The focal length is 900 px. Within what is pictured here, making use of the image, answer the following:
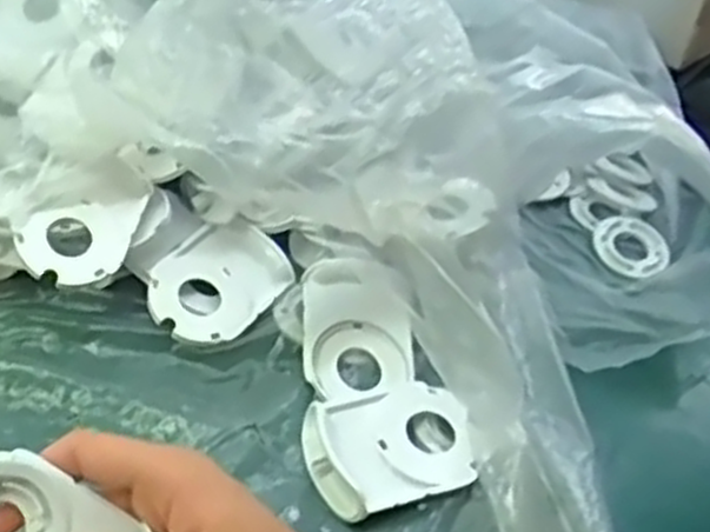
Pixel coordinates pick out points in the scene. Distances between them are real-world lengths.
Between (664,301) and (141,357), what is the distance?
28.7cm

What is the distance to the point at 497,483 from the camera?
40.4cm

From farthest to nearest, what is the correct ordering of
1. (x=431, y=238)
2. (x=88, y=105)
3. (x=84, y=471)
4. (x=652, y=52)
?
1. (x=652, y=52)
2. (x=431, y=238)
3. (x=88, y=105)
4. (x=84, y=471)

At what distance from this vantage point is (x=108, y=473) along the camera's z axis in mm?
329

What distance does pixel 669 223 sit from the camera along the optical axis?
587mm

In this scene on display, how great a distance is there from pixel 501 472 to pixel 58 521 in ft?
0.62

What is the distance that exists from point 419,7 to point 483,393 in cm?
19.8

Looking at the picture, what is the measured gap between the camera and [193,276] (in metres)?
0.48

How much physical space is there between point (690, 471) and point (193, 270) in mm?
269

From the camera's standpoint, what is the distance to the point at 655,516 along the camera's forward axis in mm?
453

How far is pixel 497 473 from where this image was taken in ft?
1.34

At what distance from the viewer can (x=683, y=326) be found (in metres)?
0.51

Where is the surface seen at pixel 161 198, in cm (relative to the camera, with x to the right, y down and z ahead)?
(-10.6, -3.7, 48.3)

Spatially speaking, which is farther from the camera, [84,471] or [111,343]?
[111,343]

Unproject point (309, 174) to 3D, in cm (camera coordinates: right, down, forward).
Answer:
(-2.0, -4.0, 39.2)

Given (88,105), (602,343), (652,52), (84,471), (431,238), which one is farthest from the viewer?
(652,52)

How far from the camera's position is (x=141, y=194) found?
473 mm

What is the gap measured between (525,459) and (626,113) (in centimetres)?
20.7

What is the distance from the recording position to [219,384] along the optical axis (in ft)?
1.49

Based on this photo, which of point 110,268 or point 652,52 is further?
point 652,52

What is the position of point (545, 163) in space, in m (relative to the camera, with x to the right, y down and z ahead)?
(0.106, -0.059, 0.527)

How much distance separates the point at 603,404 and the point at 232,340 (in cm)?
19.4

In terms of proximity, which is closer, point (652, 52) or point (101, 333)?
point (101, 333)
